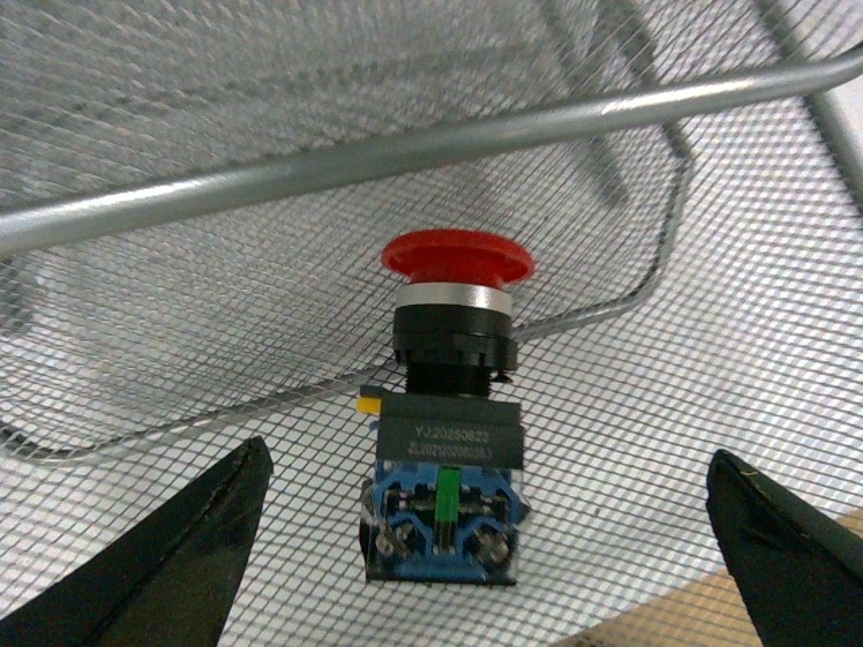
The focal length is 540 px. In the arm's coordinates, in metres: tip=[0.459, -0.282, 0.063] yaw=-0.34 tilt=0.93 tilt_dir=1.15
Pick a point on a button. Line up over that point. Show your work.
Button: at (448, 406)
Where the gripper would land: (468, 452)
Error right in the picture ≈ -0.005 m
Error up in the picture ≈ 0.010 m
Picture right, in the arm's axes = (cos(yaw), sin(yaw)) = (cos(-0.34), sin(-0.34)) = (0.943, -0.333)
Picture up, in the arm's axes = (-sin(yaw), cos(yaw)) = (0.333, 0.943)
Move = error right × picture right + error up × picture up = -0.005 × (0.943, -0.333) + 0.010 × (0.333, 0.943) = (-0.001, 0.011) m
Goal = tip + move = (0.459, -0.282) + (-0.001, 0.011) = (0.458, -0.271) m
Distance to move = √((-0.001)² + 0.011²) = 0.011 m
Lined up before the move (within 0.02 m)? 0.011 < 0.02, so yes
